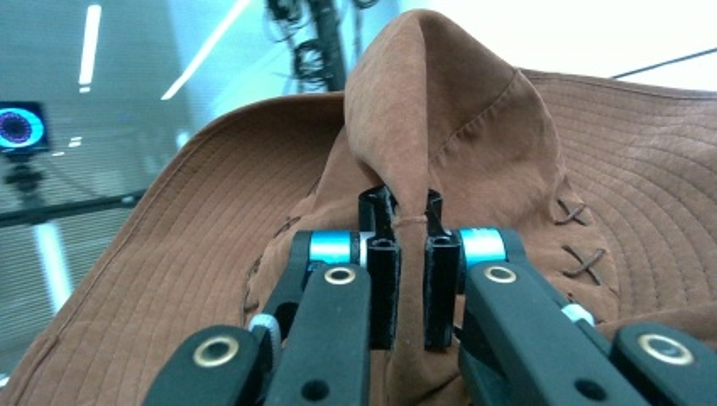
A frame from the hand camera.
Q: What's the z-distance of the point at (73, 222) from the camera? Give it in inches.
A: That's 53.9 in.
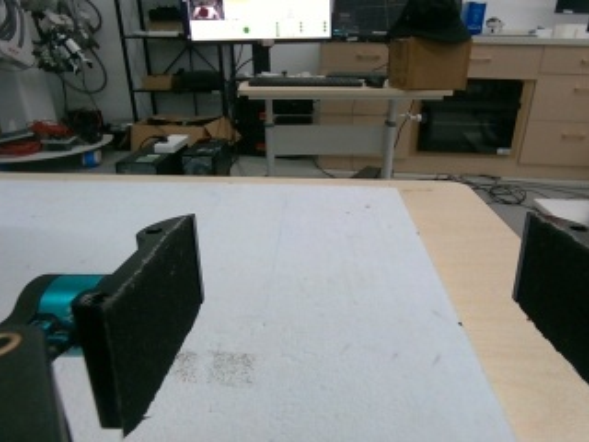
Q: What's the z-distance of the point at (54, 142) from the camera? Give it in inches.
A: That's 107.0 in.
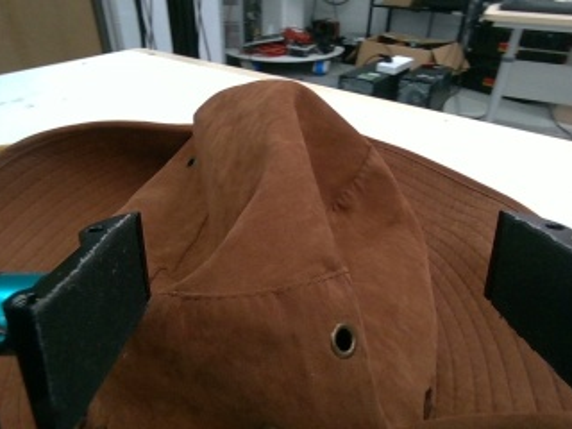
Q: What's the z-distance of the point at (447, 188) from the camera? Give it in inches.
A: That's 10.1 in.
